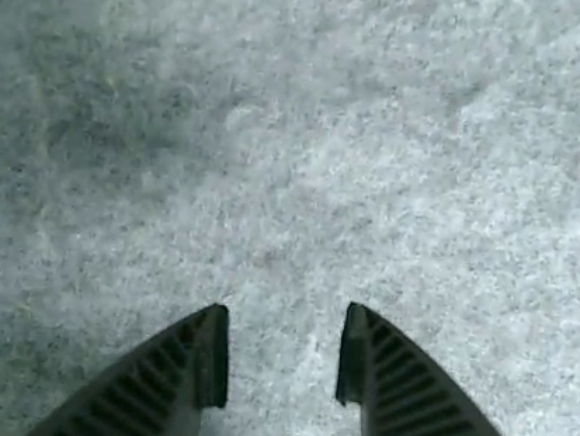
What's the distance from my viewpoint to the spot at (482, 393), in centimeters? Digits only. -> 20.7
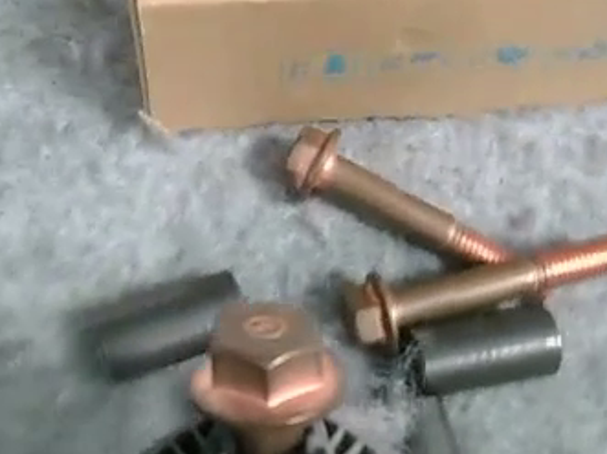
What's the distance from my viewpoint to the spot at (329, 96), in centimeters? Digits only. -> 21.5
